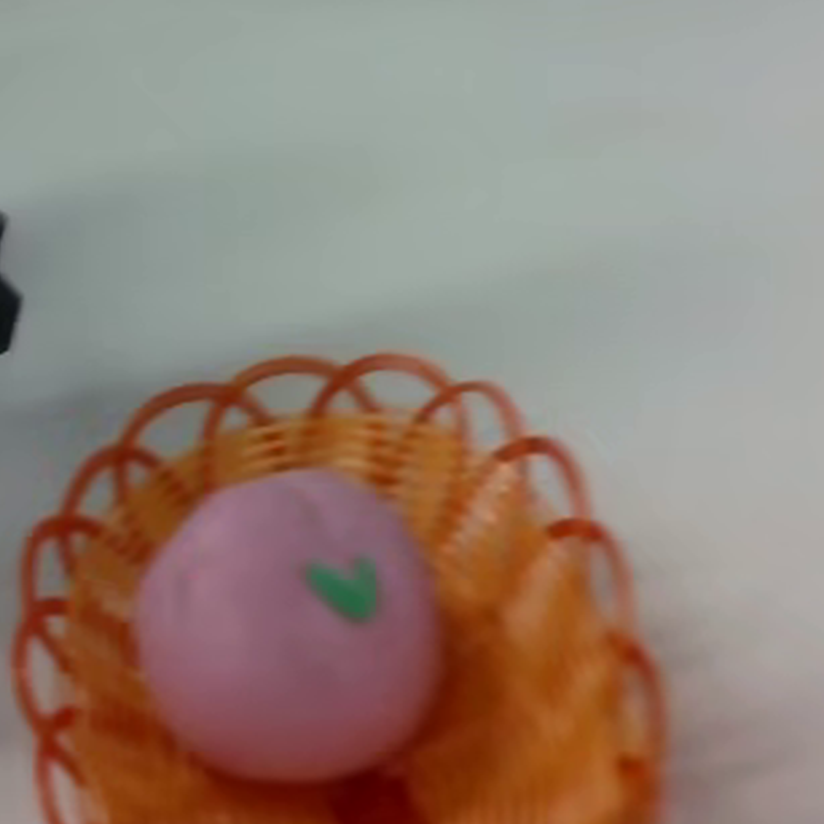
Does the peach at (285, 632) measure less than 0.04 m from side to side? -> No
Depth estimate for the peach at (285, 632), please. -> ~312 mm
